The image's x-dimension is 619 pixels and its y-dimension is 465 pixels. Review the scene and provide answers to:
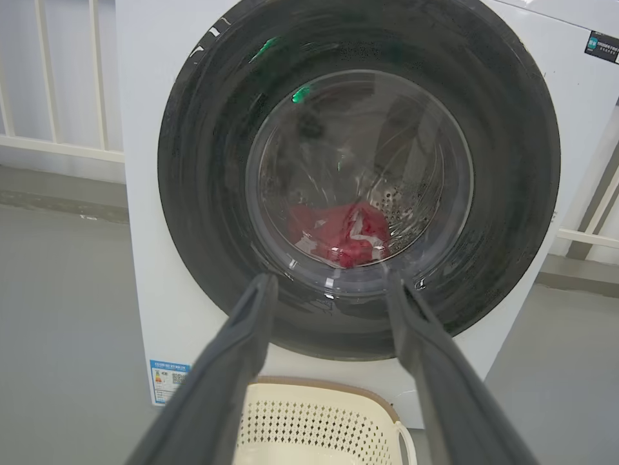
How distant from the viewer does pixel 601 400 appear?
67.4 centimetres

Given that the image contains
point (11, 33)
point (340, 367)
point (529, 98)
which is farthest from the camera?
point (11, 33)

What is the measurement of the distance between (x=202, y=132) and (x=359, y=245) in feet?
0.93

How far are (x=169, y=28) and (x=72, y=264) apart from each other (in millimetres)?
890

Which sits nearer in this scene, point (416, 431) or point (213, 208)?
point (213, 208)

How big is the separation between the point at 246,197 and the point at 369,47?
0.23 m

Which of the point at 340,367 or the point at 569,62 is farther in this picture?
the point at 340,367

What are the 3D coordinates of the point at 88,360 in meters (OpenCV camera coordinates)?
(-0.452, 0.262, 0.672)

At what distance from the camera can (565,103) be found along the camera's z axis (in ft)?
1.06

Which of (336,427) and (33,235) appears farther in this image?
(33,235)

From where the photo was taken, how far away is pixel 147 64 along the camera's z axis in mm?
331

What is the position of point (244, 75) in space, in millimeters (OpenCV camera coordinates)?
(-64, -157, 314)

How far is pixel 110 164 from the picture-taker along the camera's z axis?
3.671 feet

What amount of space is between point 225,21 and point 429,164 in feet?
0.92

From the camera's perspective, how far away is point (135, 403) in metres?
0.60

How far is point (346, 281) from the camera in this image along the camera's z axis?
1.541 feet

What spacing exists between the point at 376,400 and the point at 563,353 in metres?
0.72

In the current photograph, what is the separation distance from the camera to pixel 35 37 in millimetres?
884

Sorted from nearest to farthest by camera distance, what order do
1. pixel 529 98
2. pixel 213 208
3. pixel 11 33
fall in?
pixel 529 98 < pixel 213 208 < pixel 11 33

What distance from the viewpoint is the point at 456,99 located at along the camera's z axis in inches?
12.45

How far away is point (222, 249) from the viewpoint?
1.327ft

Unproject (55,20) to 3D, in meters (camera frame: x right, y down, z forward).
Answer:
(-0.698, -0.581, 0.860)

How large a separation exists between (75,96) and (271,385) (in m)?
1.01
